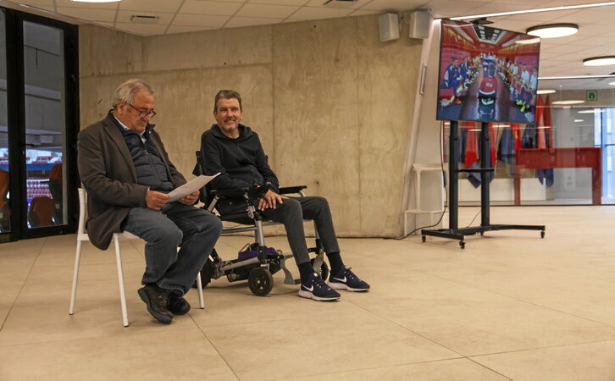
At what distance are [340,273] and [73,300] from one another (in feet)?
4.68

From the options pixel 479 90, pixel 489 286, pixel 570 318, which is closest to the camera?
pixel 570 318

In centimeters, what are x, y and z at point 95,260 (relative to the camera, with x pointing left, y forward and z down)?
(171, 530, 56)

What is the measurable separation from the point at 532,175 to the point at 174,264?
10429 millimetres

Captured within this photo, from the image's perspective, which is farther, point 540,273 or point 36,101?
point 36,101

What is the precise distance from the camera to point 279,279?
13.7ft

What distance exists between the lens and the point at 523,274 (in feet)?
14.0

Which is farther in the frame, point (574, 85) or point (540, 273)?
point (574, 85)

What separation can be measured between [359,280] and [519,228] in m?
3.56

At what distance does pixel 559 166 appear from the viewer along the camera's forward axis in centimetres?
1234

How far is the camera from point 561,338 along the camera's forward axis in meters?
2.59

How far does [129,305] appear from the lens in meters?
3.44

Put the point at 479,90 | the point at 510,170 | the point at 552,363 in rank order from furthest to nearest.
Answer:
the point at 510,170, the point at 479,90, the point at 552,363

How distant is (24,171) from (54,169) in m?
0.51

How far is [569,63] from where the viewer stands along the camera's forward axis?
1095 centimetres

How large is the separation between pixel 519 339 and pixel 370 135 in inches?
179

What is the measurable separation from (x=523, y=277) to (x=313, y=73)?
3.71 metres

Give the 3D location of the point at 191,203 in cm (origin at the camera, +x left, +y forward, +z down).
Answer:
(58, 329, 7)

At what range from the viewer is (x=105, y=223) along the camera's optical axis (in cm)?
301

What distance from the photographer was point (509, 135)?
1243 cm

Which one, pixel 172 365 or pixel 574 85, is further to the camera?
pixel 574 85

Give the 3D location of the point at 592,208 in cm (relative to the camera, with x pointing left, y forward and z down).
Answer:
(-489, 1130, 31)

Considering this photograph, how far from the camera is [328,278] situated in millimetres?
4043
